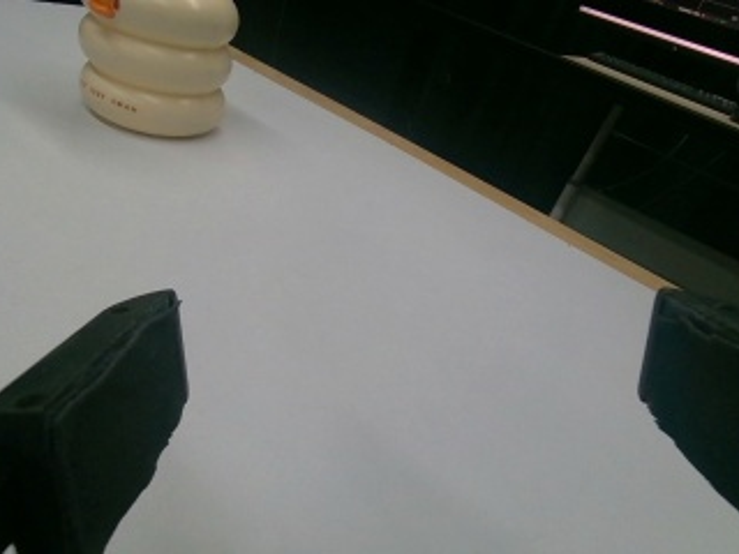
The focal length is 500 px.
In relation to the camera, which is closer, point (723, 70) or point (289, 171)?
point (289, 171)

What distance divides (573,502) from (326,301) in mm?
147

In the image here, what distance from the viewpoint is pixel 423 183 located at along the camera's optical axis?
0.452 metres

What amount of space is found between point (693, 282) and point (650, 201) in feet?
0.955

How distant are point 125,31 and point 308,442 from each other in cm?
28.6

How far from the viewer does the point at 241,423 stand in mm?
190

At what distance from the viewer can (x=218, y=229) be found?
0.956ft

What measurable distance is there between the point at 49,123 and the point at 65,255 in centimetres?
15.1

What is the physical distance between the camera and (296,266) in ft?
0.936

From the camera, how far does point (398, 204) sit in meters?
0.399

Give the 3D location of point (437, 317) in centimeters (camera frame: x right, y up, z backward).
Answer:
(3.9, -2.3, -28.6)

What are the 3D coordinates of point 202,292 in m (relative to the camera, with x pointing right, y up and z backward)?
(-0.082, -0.007, -0.244)

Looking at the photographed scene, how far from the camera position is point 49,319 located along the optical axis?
20.2 centimetres

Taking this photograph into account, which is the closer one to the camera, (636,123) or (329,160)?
(329,160)

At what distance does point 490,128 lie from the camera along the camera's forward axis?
170.4cm

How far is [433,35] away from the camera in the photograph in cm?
152.4

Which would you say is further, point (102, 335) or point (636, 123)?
point (636, 123)

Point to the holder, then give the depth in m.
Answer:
(158, 68), 0.331 m
